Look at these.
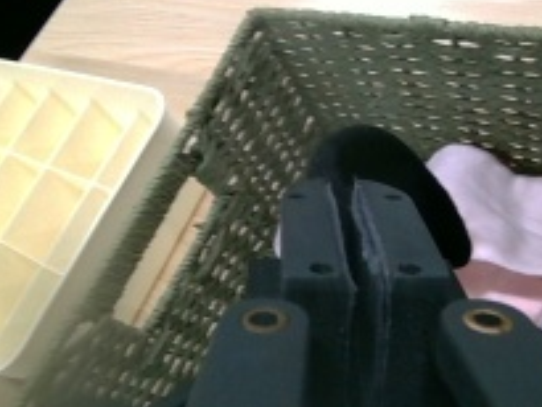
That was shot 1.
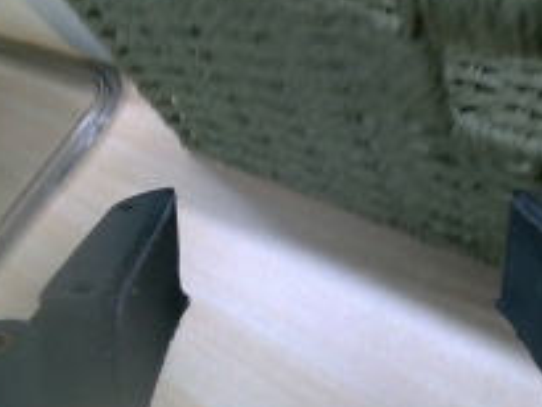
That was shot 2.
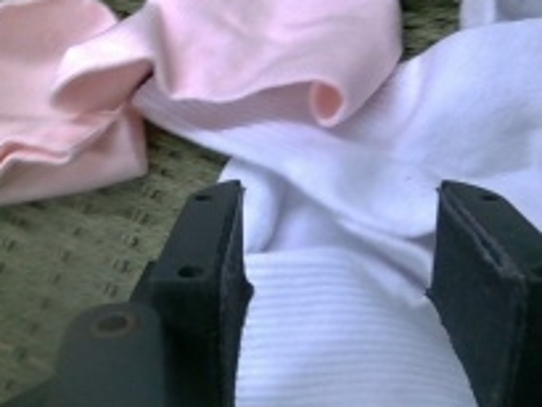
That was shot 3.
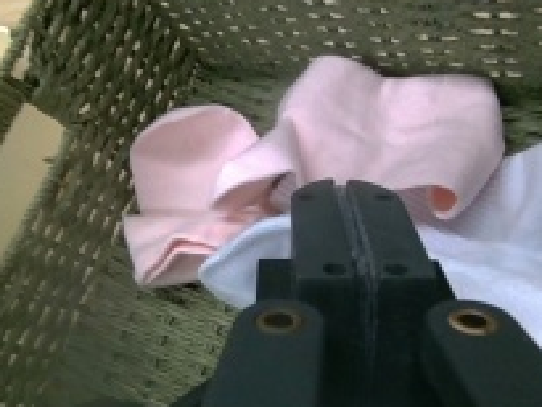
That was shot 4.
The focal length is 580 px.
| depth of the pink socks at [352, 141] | 10 inches |
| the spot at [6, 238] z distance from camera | 12 inches |
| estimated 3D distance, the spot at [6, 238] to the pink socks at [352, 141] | 8 inches |
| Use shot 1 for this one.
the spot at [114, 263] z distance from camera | 11 inches |
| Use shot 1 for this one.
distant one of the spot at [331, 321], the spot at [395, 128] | the spot at [395, 128] |
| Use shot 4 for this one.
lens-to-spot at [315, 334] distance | 3 inches |
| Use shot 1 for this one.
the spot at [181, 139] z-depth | 11 inches |
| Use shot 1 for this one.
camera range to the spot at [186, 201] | 16 inches |
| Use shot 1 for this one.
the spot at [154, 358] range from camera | 12 inches |
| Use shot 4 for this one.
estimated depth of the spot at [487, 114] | 10 inches |
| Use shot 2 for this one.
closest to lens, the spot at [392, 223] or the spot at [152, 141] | the spot at [392, 223] |
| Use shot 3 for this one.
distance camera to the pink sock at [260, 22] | 9 inches |
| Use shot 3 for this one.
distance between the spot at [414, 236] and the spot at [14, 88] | 8 inches |
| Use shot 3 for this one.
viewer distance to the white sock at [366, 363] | 7 inches |
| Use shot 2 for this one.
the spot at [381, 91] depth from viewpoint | 6 inches |
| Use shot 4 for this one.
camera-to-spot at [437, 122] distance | 10 inches |
